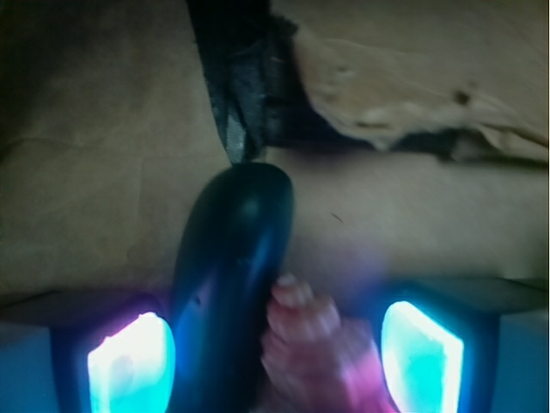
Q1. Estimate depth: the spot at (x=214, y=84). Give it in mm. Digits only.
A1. 75

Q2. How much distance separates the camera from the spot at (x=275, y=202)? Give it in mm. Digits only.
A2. 64

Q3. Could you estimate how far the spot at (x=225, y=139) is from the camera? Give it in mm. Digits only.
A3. 76

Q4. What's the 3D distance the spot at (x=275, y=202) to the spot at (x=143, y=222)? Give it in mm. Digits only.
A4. 42

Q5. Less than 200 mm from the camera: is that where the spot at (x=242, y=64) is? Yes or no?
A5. Yes

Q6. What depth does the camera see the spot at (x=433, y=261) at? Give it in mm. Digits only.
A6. 63

